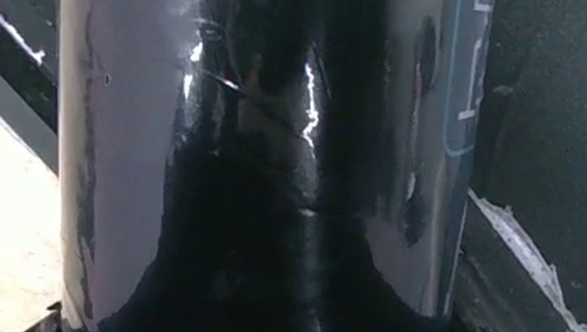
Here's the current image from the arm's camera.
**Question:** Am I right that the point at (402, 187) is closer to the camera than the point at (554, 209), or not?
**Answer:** yes

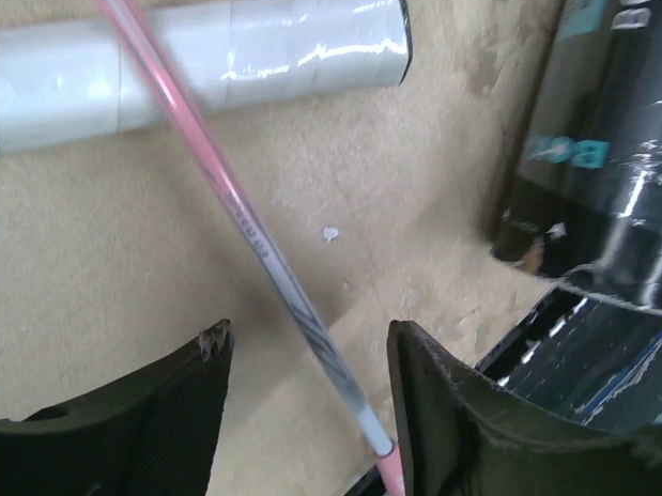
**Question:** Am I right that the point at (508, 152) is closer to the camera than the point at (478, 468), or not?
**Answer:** no

